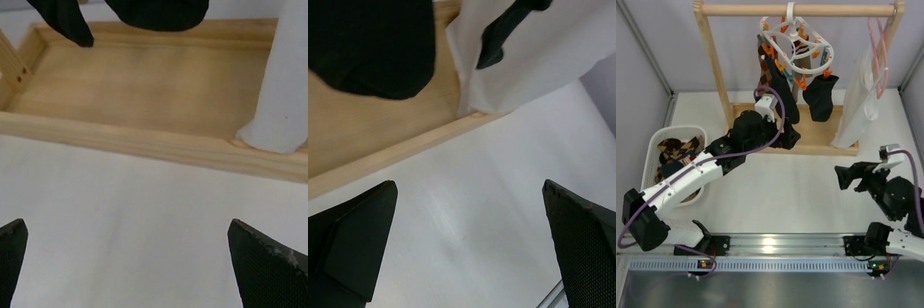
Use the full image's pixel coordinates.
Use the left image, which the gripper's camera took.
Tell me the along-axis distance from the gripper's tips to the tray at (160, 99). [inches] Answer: ~14.4 inches
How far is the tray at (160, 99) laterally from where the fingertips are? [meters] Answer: right: 0.047 meters
